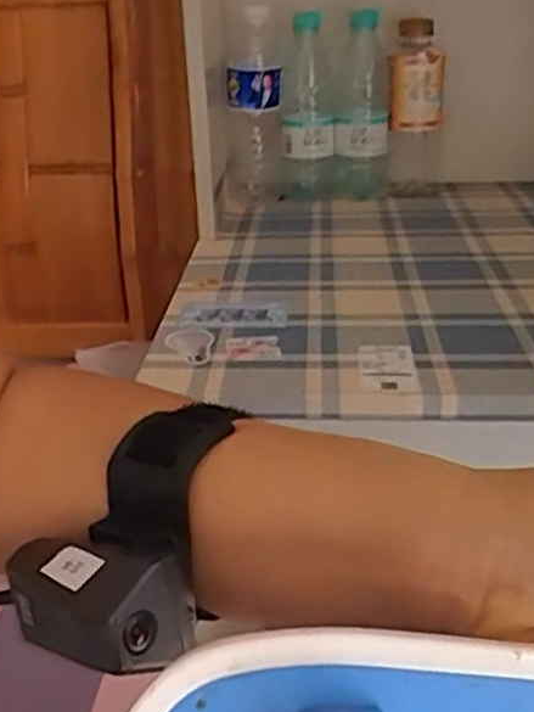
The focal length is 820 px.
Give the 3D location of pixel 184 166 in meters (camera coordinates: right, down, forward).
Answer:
(-0.098, -0.224, 0.954)

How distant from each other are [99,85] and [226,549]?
0.828 m

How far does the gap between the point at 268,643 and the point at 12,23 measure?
0.942m

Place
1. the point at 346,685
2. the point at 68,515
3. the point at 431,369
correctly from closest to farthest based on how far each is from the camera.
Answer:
the point at 346,685, the point at 68,515, the point at 431,369

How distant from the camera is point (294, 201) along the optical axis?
1005mm

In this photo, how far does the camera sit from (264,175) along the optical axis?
3.270 ft

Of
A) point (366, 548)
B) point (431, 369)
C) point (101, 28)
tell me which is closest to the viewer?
point (366, 548)

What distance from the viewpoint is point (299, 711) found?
19.9 cm

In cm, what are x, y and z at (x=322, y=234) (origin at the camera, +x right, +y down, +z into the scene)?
(6.0, -13.2, 87.7)

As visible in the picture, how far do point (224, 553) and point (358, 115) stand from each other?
0.788 meters

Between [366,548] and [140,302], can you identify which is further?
[140,302]

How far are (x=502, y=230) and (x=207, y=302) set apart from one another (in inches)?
13.68

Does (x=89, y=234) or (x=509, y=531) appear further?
(x=89, y=234)

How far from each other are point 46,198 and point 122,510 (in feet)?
2.656

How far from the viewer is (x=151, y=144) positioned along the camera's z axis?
967 millimetres

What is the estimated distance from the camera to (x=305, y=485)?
0.801ft

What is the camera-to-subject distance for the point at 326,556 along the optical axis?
238 millimetres

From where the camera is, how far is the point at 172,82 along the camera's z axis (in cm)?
93.3

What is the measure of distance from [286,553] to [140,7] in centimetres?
82.6

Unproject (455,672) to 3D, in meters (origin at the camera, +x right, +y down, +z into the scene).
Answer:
(0.045, 0.076, 0.199)

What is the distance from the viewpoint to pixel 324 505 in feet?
0.782

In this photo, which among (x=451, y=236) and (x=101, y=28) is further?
(x=101, y=28)

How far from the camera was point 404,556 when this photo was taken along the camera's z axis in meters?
0.224
